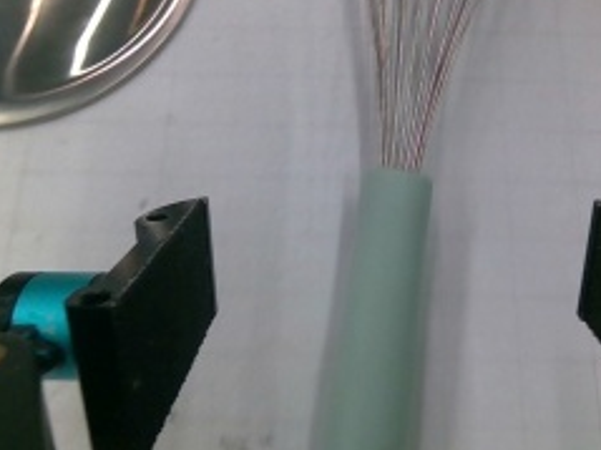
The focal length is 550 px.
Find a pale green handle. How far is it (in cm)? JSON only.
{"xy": [368, 423], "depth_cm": 14.5}
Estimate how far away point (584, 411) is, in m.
0.169
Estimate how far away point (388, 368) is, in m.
0.150
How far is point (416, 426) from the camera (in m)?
0.167
